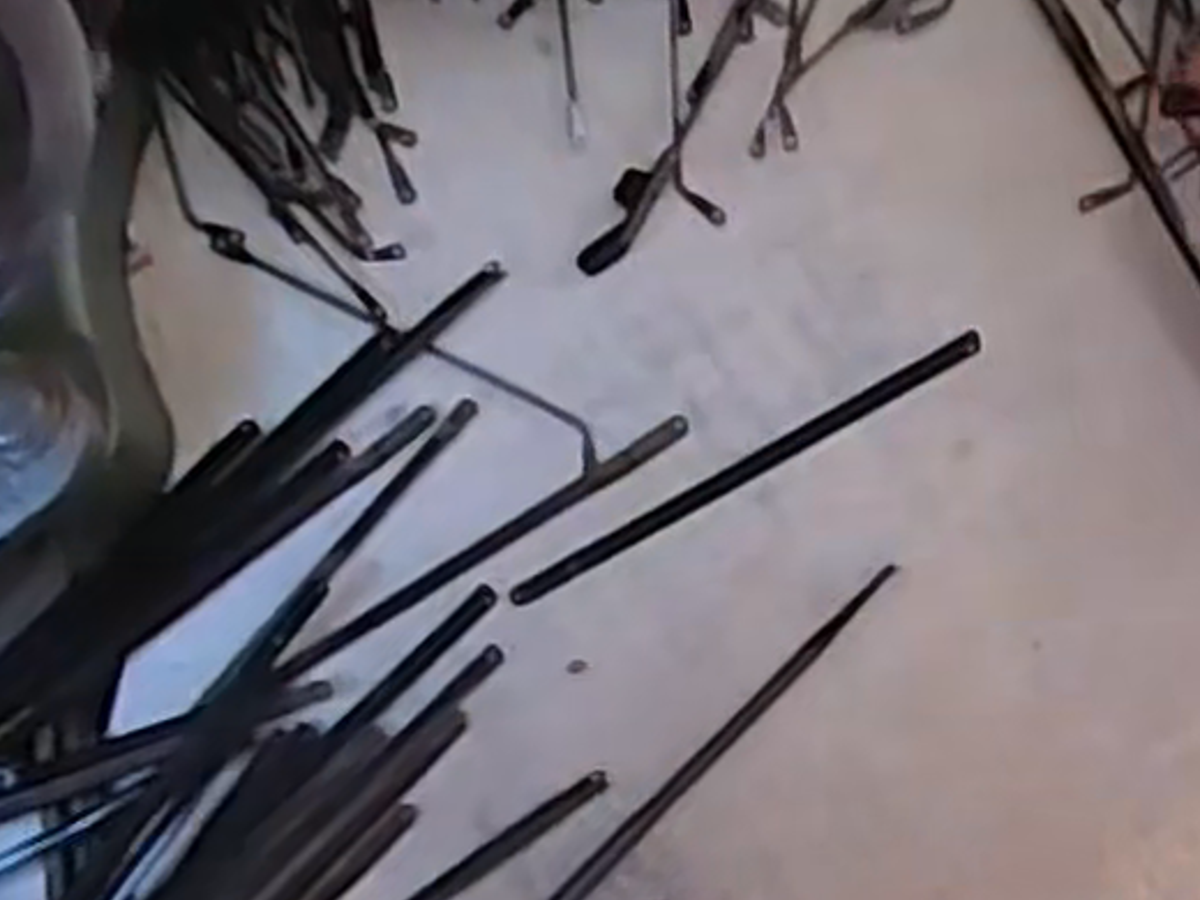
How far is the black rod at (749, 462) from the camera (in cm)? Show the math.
Endpoints: (510, 600), (980, 338)
Actual size ≈ 10.1 cm
Apparent size = √((980 − 510)² + (600 − 338)²) = 538 px
Focal length ≈ 1650 px
Depth = focal length × actual size / apparent size = 1650 × 10.1 / 538 = 31.0 cm
